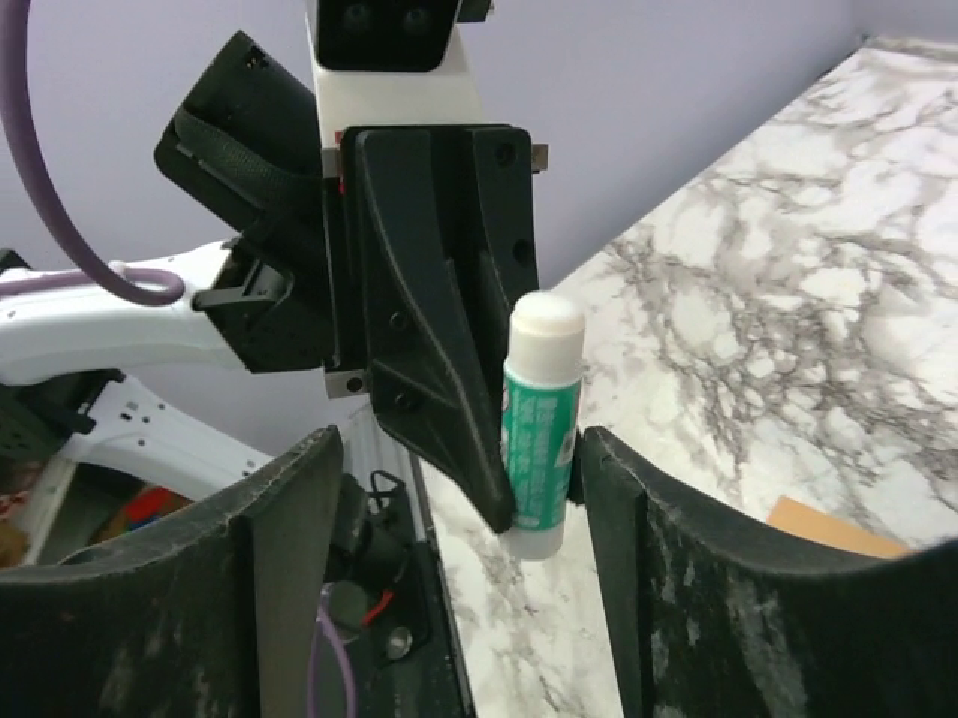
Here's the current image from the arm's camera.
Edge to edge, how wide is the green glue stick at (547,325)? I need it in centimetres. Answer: 1.8 cm.
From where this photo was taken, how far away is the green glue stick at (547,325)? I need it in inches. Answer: 5.1 in.
